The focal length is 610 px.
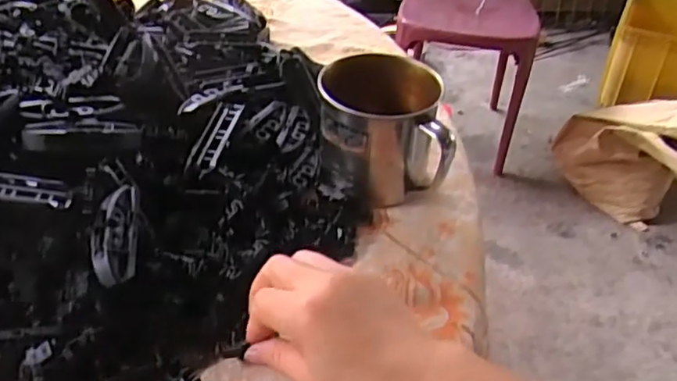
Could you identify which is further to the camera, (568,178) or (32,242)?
(568,178)

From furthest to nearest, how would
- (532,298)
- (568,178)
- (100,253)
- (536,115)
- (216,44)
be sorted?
1. (536,115)
2. (568,178)
3. (532,298)
4. (216,44)
5. (100,253)

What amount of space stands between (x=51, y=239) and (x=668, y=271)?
3.845 feet

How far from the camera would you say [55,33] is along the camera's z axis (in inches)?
18.21

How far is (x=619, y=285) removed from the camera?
46.85 inches

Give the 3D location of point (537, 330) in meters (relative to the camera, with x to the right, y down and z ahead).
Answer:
(0.377, 0.266, 1.160)

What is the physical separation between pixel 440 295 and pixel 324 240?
88 mm

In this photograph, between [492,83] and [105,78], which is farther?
[492,83]

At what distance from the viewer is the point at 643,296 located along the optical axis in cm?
116.6

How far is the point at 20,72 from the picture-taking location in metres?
0.42

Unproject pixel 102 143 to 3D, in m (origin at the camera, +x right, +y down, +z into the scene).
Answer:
(-0.154, -0.031, 0.399)

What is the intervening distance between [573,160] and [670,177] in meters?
0.19

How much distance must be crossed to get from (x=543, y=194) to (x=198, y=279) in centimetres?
113.9

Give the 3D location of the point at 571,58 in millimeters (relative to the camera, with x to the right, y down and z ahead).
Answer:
(620, -351, 1631)

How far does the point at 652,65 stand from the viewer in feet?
4.44

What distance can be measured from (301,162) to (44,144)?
7.24 inches

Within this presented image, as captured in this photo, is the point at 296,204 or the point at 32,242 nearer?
the point at 32,242

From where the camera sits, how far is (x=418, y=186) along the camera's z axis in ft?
1.55

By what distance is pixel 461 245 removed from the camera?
447 mm

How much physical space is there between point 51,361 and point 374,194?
0.25 meters

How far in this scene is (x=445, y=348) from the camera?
0.32 metres

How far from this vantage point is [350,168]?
0.48 meters

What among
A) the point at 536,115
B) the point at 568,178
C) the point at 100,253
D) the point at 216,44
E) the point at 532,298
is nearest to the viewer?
the point at 100,253
